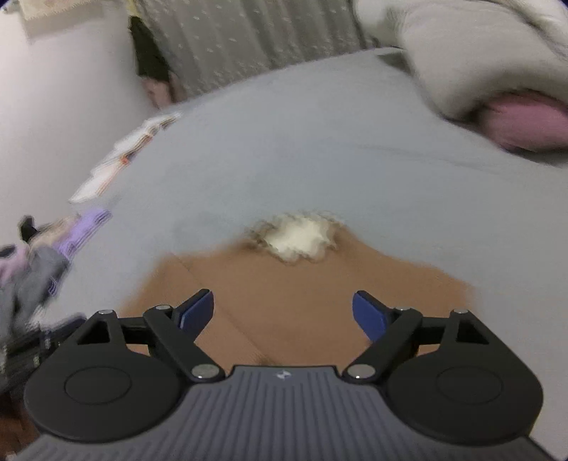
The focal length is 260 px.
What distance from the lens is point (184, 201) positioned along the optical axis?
1.488 feet

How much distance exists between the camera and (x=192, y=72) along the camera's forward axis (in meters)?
2.10

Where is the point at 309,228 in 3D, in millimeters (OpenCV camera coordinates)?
(24, -6, 283)

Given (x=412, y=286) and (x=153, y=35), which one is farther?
(x=153, y=35)

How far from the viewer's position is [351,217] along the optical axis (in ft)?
0.95

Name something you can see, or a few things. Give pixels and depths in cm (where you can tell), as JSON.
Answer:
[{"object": "sweater", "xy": [284, 283], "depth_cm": 24.7}, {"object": "pink pillow", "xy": [525, 120]}]

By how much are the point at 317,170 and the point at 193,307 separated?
0.31m

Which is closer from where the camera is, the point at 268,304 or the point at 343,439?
the point at 343,439

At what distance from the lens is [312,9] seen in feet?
5.10

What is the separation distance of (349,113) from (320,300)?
428 mm

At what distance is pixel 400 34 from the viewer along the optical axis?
0.40 m

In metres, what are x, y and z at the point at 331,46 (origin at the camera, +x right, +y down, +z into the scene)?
(0.369, -1.532, 1.762)

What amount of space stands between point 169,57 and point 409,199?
106.75 inches

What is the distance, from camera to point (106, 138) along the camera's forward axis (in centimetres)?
173.4

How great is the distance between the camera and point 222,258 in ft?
0.98

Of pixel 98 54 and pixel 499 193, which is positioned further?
pixel 98 54

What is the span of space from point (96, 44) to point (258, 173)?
8.148ft

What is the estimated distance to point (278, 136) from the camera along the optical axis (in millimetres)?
519
